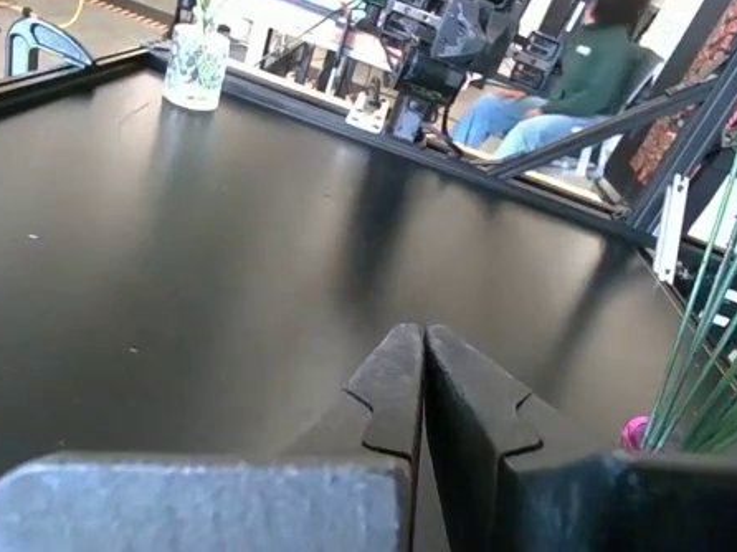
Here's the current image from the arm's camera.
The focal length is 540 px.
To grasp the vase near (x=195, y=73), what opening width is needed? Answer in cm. ~6.4 cm.
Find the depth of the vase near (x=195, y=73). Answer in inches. ~24.7 in.
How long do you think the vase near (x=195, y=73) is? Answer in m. ~0.092 m.
